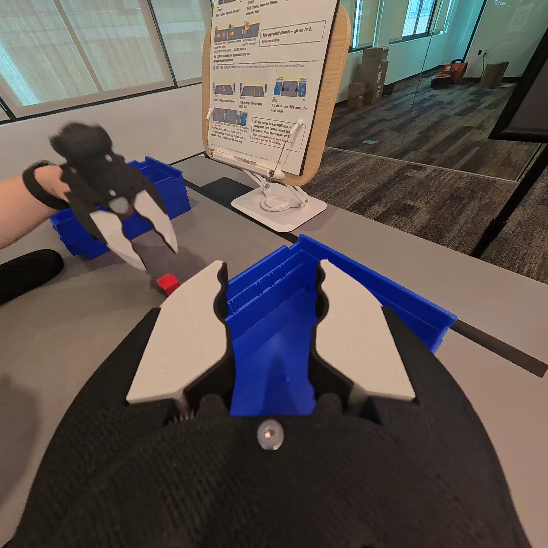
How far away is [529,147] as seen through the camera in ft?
7.763

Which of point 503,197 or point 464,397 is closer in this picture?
point 464,397

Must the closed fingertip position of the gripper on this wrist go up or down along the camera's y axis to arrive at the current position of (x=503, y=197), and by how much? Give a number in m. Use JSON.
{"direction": "up", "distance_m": 0.584}

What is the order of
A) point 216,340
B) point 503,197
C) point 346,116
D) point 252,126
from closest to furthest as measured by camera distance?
point 216,340 < point 252,126 < point 503,197 < point 346,116

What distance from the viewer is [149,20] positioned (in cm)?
225.6

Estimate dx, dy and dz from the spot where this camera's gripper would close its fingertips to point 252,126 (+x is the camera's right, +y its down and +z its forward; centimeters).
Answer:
(-3.9, -27.5, 29.2)

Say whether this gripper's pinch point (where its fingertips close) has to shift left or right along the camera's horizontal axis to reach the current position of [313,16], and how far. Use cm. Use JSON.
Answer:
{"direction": "right", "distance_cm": 5.6}

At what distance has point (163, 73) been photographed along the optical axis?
8.260 feet

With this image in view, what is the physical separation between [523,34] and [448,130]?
3.440m

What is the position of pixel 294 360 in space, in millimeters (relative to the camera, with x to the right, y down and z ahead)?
(27, 119, 314)

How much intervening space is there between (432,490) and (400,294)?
0.246 meters

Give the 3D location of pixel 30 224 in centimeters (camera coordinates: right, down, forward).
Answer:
(-37.8, -7.7, 35.8)

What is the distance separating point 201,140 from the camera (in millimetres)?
3053

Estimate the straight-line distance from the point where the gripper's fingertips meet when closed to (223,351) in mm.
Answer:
79

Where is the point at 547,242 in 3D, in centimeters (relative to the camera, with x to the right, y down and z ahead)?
(167.8, -19.5, 140.8)

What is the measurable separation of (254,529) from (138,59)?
3.468 m

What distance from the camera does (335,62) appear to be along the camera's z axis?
315 millimetres

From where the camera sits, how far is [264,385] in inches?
11.58

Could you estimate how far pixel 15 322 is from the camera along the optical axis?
16.16 inches

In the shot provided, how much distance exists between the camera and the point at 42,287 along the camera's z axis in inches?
18.41

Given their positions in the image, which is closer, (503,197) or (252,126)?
(252,126)

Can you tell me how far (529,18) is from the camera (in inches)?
156.57

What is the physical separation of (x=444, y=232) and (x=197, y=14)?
11.007ft

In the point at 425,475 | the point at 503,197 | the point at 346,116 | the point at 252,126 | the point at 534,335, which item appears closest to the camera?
the point at 425,475

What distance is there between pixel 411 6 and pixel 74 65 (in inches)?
247.87

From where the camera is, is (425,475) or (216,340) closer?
(425,475)

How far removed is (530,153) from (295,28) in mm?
3296
